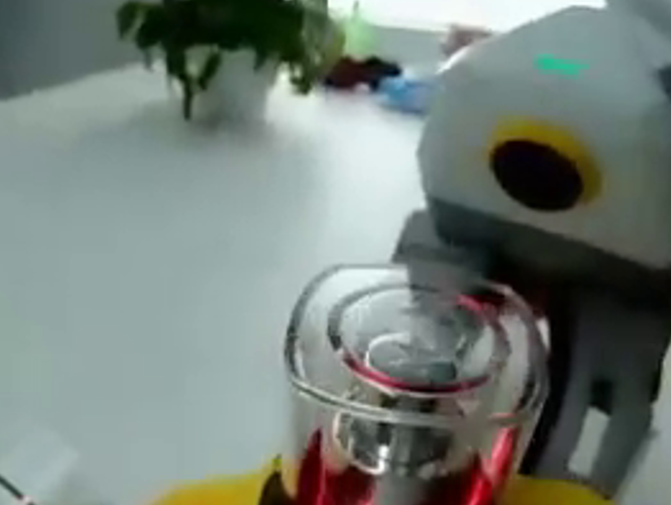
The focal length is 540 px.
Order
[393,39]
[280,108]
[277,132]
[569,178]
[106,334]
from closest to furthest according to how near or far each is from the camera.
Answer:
[569,178]
[106,334]
[277,132]
[280,108]
[393,39]

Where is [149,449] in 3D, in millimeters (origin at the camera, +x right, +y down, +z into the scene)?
(-98, 103, 260)

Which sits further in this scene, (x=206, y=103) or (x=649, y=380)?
(x=206, y=103)

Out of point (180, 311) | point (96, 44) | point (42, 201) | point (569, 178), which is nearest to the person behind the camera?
point (569, 178)

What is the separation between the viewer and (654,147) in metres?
0.099

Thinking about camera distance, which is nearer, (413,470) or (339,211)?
(413,470)

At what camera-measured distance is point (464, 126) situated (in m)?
0.119

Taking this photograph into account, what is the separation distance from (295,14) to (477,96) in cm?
74.8

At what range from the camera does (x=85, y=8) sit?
235.0cm

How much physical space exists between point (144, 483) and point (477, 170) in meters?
0.217

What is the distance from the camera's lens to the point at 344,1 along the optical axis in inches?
84.91

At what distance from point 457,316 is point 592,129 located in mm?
53

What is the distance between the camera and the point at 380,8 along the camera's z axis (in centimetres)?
214.2

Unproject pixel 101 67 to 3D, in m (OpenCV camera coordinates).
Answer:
(-1.204, -0.914, 2.468)

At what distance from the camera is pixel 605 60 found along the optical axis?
10.3 cm

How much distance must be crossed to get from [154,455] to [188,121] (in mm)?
712

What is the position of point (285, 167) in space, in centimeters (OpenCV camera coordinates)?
(-6.4, -10.7, 68.8)

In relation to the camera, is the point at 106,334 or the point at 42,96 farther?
the point at 42,96

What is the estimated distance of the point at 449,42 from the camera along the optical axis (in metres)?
1.325

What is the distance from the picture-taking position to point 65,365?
31.0cm

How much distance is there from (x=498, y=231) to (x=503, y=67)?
4.8 centimetres

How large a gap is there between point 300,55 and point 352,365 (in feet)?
2.793

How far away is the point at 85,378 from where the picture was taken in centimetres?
30.2
